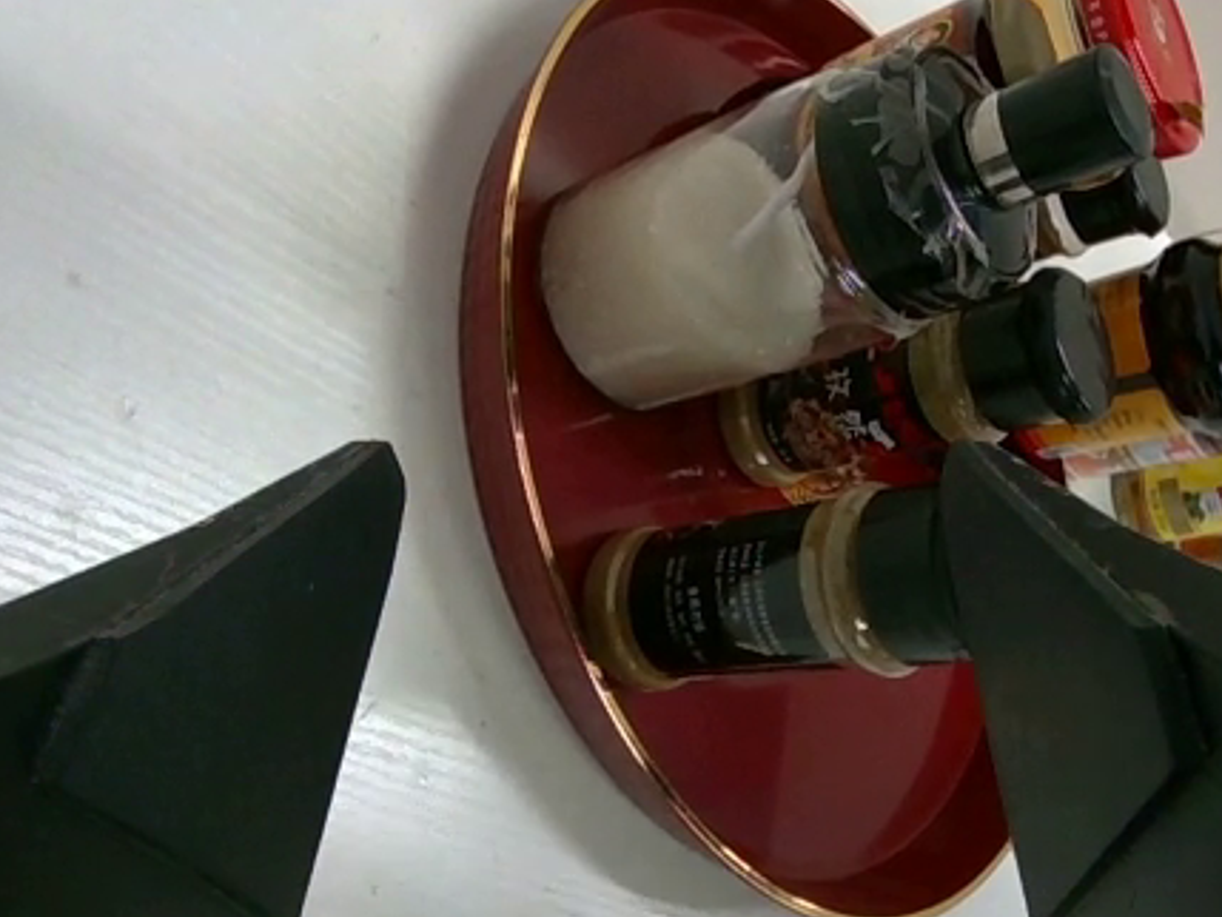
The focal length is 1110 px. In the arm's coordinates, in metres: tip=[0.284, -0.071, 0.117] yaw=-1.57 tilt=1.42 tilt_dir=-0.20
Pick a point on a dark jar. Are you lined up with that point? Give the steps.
Dark jar: pixel (841, 582)
Where the gripper would land, going straight down: (251, 581)
Gap right in the image ≈ 0.081 m
Gap up in the image ≈ 0.002 m
Image right, in the arm's axes = (cos(yaw), sin(yaw)) = (cos(-1.57), sin(-1.57)) = (0.001, -1.000)
Image up, in the arm's axes = (-sin(yaw), cos(yaw)) = (1.000, 0.001)
Move = gap right × image right + gap up × image up = 0.081 × (0.001, -1.000) + 0.002 × (1.000, 0.001) = (0.002, -0.081) m
New position = tip + move = (0.284, -0.071) + (0.002, -0.081) = (0.286, -0.152) m
Length of the move = √(0.002² + (-0.081)²) = 0.081 m
Lined up (within 0.02 m)? 0.081 ≥ 0.02, so no
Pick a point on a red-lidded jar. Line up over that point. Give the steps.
Red-lidded jar: pixel (1049, 7)
Where the gripper would land, going straight down: (251, 581)
Gap right in the image ≈ 0.116 m
Gap up in the image ≈ 0.146 m
Image right, in the arm's axes = (cos(yaw), sin(yaw)) = (cos(-1.57), sin(-1.57)) = (0.001, -1.000)
Image up, in the arm's axes = (-sin(yaw), cos(yaw)) = (1.000, 0.001)
Move = gap right × image right + gap up × image up = 0.116 × (0.001, -1.000) + 0.146 × (1.000, 0.001) = (0.146, -0.116) m
New position = tip + move = (0.284, -0.071) + (0.146, -0.116) = (0.430, -0.187) m
Length of the move = √(0.146² + (-0.116)²) = 0.186 m
Lined up before the move (within 0.02 m)? 0.186 ≥ 0.02, so no
